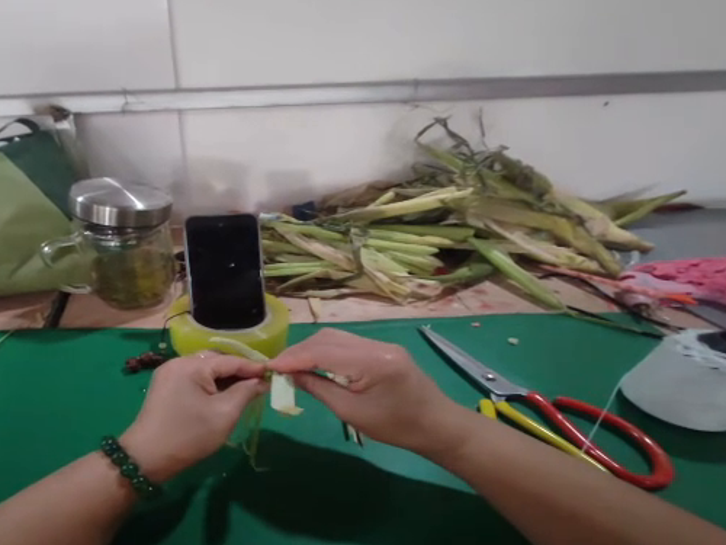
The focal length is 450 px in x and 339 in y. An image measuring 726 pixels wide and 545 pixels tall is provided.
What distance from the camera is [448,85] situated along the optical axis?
0.720 metres

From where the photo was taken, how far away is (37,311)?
1.553 ft

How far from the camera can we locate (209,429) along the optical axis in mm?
247

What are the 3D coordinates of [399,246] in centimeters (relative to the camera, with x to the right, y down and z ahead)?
(4.1, -4.5, 63.2)

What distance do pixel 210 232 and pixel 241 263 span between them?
0.051m

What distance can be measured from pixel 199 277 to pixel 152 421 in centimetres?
21.7

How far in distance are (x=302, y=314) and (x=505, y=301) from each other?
0.247m

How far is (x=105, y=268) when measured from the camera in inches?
17.72

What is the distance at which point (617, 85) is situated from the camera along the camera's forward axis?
840 millimetres

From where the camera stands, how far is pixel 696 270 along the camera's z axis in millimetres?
707

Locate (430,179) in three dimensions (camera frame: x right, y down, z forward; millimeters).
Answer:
(91, -187, 767)

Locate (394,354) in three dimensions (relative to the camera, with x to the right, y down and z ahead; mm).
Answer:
(16, 64, 287)

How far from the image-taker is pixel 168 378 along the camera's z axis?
0.258m

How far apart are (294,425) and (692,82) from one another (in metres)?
0.920

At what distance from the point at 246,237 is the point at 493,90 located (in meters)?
0.528

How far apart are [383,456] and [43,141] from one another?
21.72 inches

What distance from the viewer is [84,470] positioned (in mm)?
210

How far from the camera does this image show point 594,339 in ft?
1.909
